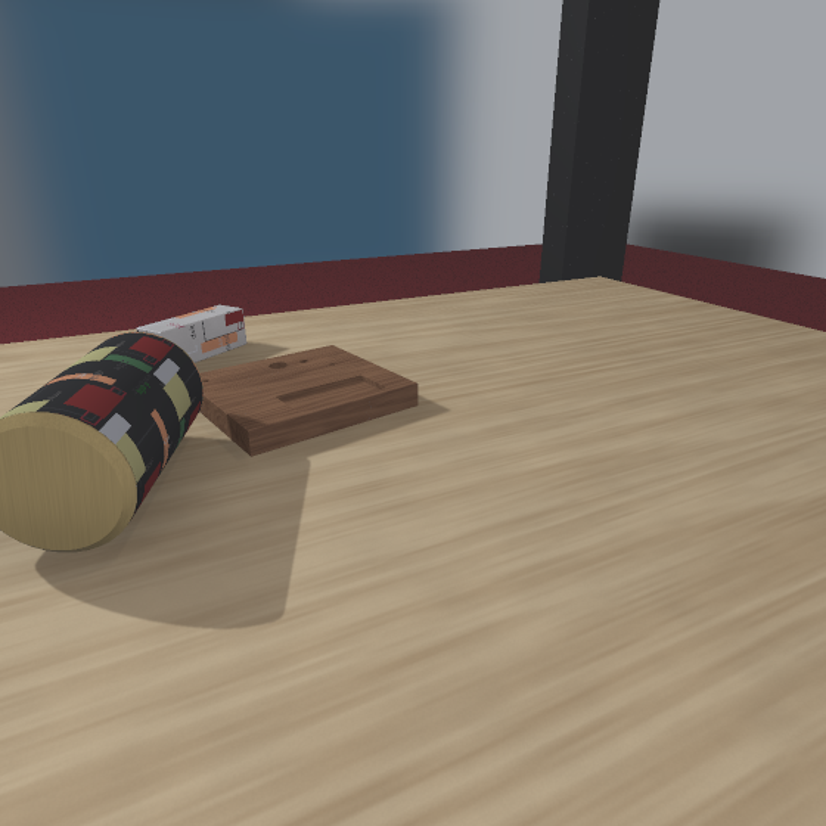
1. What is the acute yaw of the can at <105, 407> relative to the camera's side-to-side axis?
86 deg
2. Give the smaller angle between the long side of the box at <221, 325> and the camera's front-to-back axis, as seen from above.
29 deg
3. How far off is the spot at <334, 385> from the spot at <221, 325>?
159 mm
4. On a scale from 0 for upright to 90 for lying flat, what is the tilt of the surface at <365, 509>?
90 deg
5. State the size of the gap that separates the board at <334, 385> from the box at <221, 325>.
61 mm
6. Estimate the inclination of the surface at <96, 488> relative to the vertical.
0 deg
